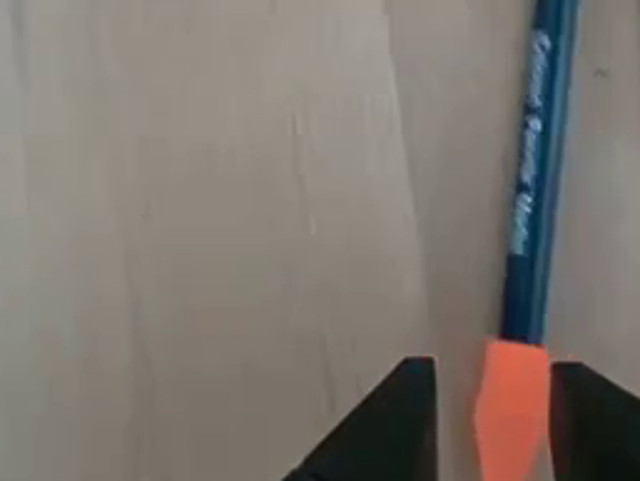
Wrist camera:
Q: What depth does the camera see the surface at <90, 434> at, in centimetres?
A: 13.3 centimetres
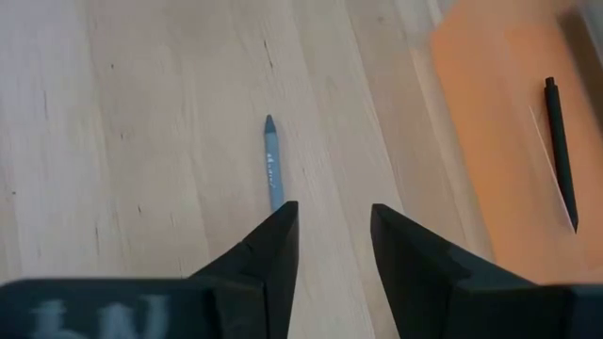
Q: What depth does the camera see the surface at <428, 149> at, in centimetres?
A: 24.5 centimetres
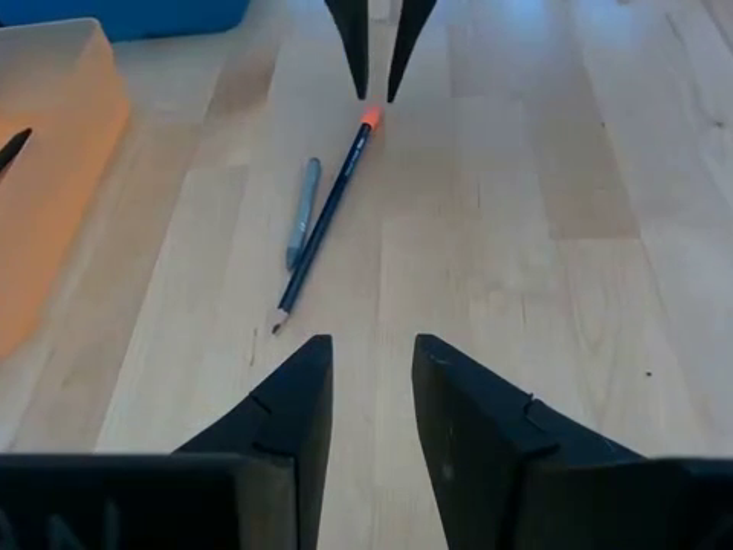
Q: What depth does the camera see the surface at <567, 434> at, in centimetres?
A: 6.7 centimetres
